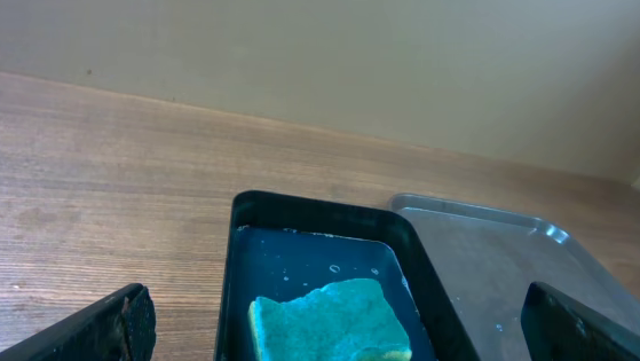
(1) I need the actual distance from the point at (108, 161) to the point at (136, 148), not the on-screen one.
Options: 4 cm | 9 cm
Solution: 4 cm
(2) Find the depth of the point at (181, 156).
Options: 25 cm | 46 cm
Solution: 46 cm
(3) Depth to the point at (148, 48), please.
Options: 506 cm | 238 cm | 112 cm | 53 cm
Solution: 53 cm
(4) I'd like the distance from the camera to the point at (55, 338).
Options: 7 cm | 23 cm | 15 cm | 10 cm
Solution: 7 cm
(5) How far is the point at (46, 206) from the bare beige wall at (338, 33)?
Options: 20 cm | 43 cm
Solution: 43 cm
